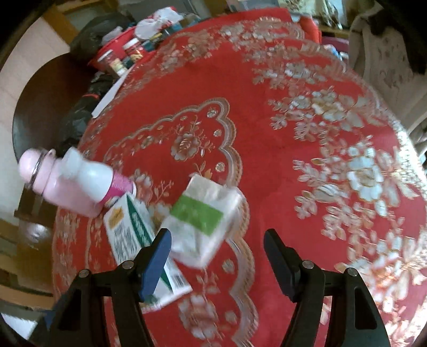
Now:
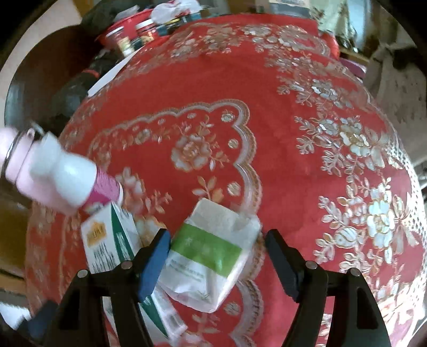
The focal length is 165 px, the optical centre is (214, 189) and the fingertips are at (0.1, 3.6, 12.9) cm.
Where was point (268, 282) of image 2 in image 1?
[256, 238]
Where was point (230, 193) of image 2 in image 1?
[217, 170]
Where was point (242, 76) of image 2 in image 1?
[222, 75]
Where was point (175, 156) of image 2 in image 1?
[173, 152]
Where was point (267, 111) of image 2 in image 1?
[244, 101]
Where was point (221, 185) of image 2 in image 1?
[210, 166]
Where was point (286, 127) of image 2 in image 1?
[260, 111]
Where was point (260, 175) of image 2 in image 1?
[240, 153]
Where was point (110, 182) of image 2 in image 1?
[124, 181]
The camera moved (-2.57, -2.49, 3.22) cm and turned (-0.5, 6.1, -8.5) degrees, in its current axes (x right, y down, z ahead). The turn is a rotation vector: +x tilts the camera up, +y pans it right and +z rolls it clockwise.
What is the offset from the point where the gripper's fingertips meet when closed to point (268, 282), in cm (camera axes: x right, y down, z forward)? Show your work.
In image 1: (256, 238)
Lens distortion: too large to triangulate
Depth: about 10.5 cm
Right of the camera: about 4.1 cm
Down from the camera: about 6.9 cm
Offset = (right, down, depth) - fingertips = (4.1, 6.9, 10.5) - (0.1, 3.6, 12.9) = (4.0, 3.3, -2.4) cm
Between the fingers? no
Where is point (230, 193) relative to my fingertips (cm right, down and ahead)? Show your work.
In image 1: (217, 170)
Lens distortion: small
Without the rotation = (217, 170) rotated by (0.5, -6.1, 8.5) degrees = (202, 168)
Disparity in x = 202 - 230 = -28 px
Pixels from centre = 202 - 214 = -12 px
Depth = (focal length * move right - pixels from centre * move ahead) / disparity = (165 * (-2.57) - (-12) * 3.22) / (-28) = (-424.05 - (-38.64)) / (-28) = -385.41 / (-28) = 13.8 cm
Right of the camera = (x - centre x) * depth / focal length = (230 - 214) * 13.8 / 165 = 1.3 cm
Down from the camera = (y - centre y) * depth / focal length = (193 - 189) * 13.8 / 165 = 0.3 cm
Offset = (right, down, depth) - fingertips = (1.3, 0.3, 13.8) - (0.1, 3.6, 12.9) = (1.2, -3.3, 0.9) cm
Between the fingers? no
